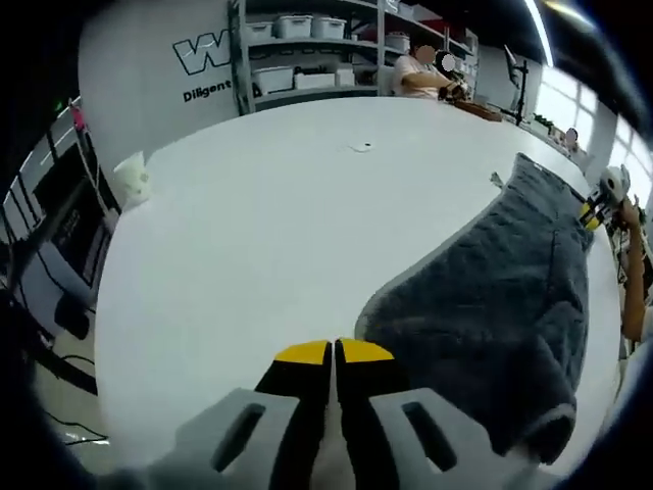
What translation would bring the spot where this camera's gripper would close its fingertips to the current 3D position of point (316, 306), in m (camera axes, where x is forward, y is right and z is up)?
(0.025, -0.007, 0.006)

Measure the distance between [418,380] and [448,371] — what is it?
2.1 centimetres

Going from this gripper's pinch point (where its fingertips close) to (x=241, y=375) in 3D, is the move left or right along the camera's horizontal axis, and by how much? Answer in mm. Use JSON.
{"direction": "left", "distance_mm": 55}

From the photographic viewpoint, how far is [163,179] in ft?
1.082

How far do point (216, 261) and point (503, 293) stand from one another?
0.844ft

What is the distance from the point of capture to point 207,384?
105mm

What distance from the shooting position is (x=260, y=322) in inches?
5.53

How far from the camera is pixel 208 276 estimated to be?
168 mm

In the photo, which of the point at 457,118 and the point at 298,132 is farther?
the point at 457,118

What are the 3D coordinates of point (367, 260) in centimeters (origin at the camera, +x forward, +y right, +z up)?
(17.7, 3.1, -1.3)

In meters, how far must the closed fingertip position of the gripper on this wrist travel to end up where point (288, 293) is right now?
0.046

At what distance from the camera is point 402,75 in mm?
1100

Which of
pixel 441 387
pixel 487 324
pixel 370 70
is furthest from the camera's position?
pixel 370 70

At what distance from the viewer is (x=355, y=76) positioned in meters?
2.184

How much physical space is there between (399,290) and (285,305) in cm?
8.3

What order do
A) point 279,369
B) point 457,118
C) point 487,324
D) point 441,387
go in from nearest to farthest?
point 279,369
point 441,387
point 487,324
point 457,118

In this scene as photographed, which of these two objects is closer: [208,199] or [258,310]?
[258,310]

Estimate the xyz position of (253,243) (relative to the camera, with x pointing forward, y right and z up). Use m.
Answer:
(0.194, -0.072, 0.001)

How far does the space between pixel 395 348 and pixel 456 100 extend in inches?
61.71

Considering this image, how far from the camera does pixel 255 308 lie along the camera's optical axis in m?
0.148

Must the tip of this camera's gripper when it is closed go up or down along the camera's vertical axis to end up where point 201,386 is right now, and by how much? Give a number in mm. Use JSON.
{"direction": "down", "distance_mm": 46}

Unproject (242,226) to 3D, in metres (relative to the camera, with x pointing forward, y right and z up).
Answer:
(0.212, -0.092, 0.019)

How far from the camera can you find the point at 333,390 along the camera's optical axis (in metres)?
0.106

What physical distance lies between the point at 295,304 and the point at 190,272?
0.360 ft

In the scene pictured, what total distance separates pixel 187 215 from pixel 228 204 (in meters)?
0.061

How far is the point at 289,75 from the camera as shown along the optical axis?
1.649 metres
